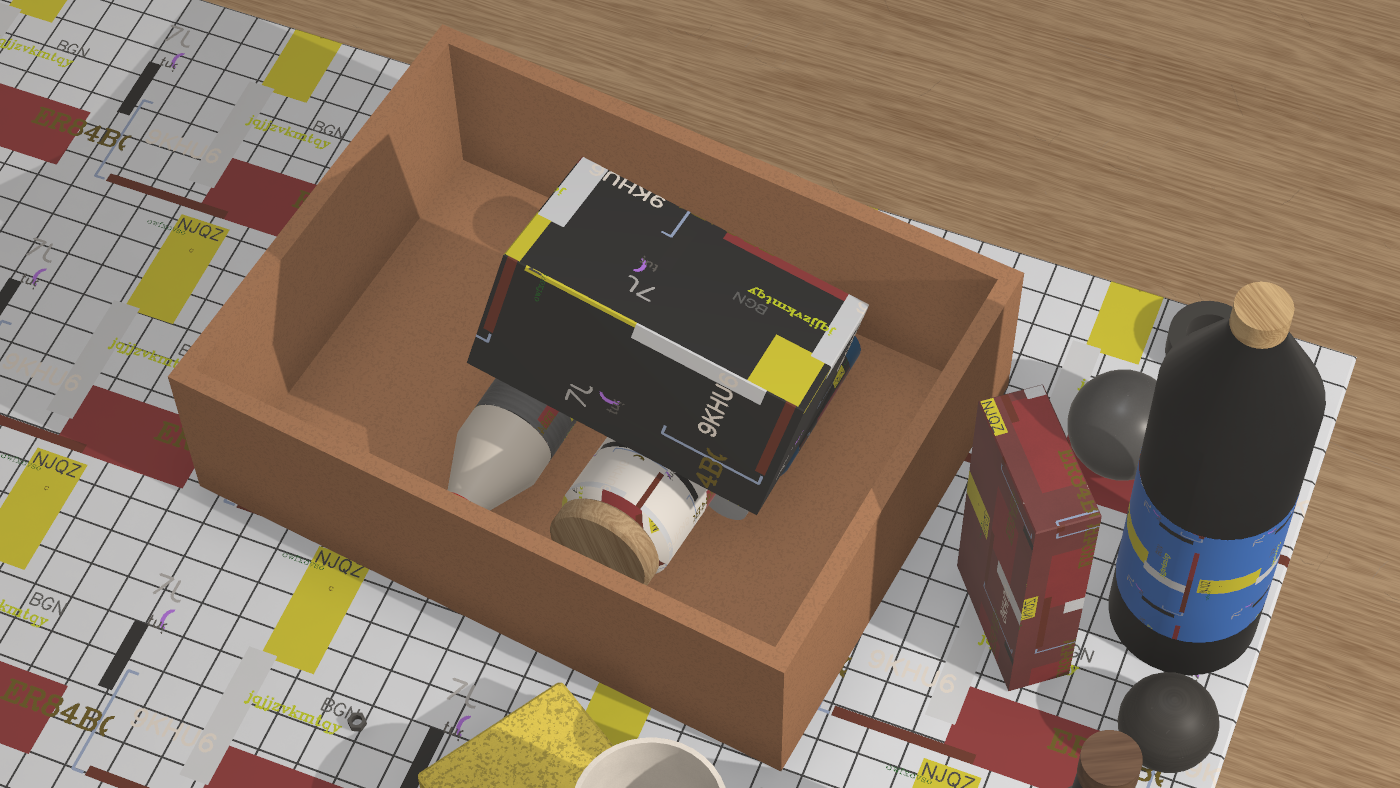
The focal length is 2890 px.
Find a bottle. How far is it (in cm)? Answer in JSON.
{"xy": [1216, 486], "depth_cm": 151.0}
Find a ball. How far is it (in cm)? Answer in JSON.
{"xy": [1170, 721], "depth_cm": 160.6}
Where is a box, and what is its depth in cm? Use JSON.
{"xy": [665, 333], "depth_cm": 157.0}
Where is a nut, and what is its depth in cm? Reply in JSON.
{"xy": [355, 717], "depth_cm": 166.9}
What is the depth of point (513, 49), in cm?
302.1
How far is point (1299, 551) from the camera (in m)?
2.681
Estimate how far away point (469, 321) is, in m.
1.821
